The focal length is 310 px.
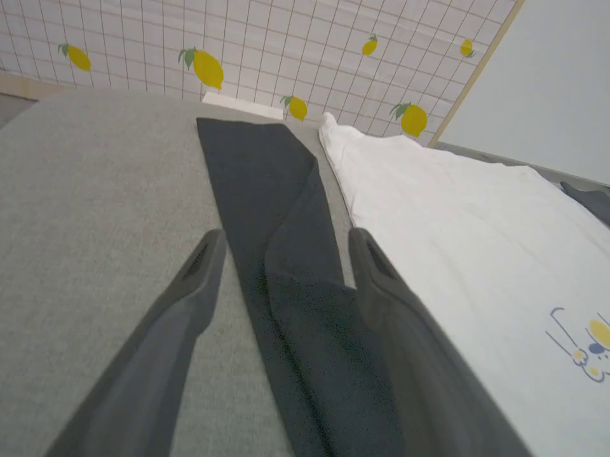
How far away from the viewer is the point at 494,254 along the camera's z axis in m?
0.304

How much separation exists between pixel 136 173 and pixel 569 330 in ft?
1.250

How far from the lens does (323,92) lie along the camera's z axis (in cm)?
86.1

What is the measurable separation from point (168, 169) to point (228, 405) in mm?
202

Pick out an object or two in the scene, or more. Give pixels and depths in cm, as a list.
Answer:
- lemon-printed grid wall [249, 45]: 75.9 cm

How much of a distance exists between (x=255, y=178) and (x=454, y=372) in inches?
9.65

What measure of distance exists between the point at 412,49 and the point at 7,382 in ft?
3.072

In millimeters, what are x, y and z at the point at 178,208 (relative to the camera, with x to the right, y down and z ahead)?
(-101, -16, 243)

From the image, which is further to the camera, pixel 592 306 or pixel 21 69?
pixel 21 69

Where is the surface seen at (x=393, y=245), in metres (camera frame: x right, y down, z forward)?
(0.073, 0.014, 0.271)

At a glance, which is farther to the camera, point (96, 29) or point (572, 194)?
point (96, 29)

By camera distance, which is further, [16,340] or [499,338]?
[499,338]

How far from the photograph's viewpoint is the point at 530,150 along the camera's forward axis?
4.020ft

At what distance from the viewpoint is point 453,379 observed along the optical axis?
7.2 centimetres

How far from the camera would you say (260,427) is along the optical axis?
16.1 centimetres

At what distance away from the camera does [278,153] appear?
33.0 centimetres

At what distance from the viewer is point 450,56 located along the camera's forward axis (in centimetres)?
80.5

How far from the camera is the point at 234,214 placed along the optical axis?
25.2cm
